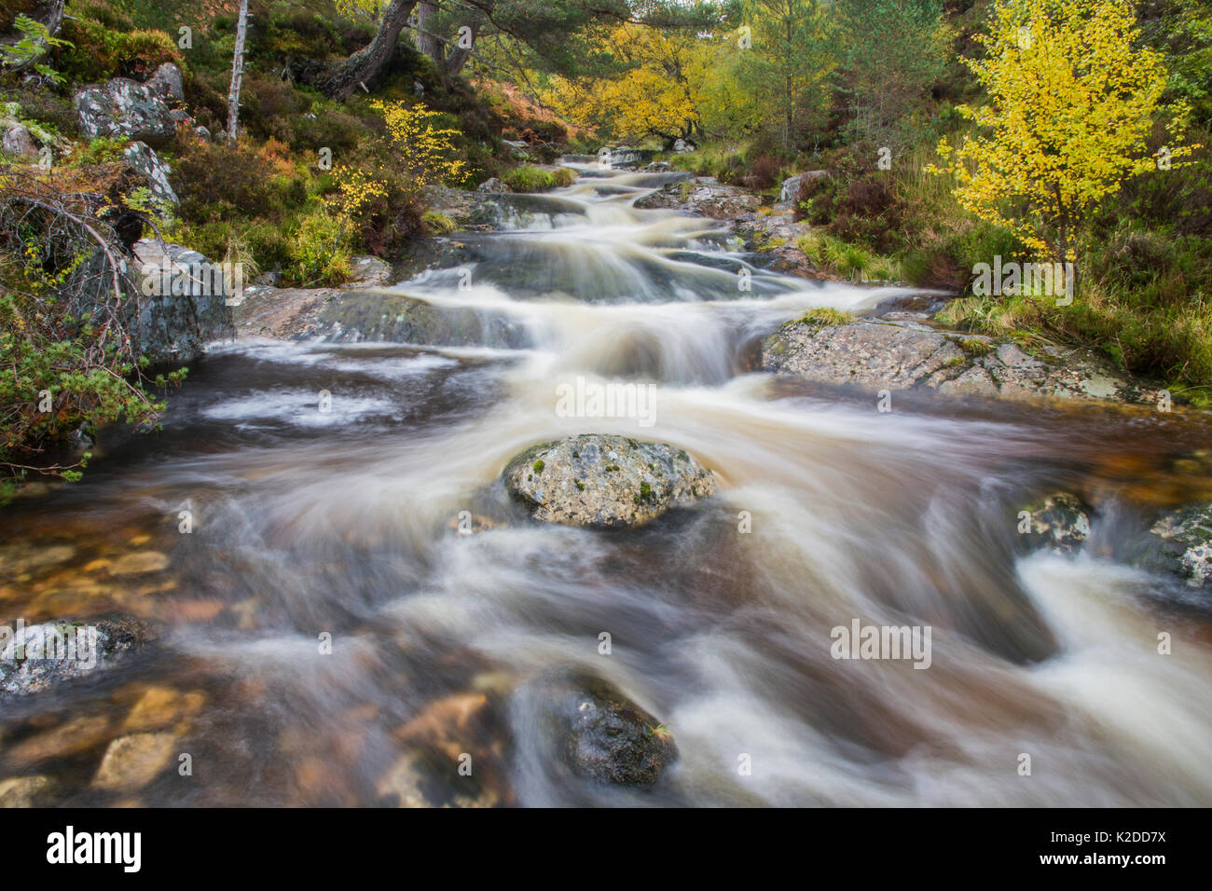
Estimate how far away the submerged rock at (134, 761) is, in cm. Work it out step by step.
Endpoints: (92, 785), (176, 735)
Real size ≈ 41.0 cm
Apparent size = √((176 - 92)² + (785 - 735)²) = 98 px
Focal length ≈ 600 px
Distance from the camera = focal length · real size / apparent size = 600 · 41.0 / 98 = 251.0 cm
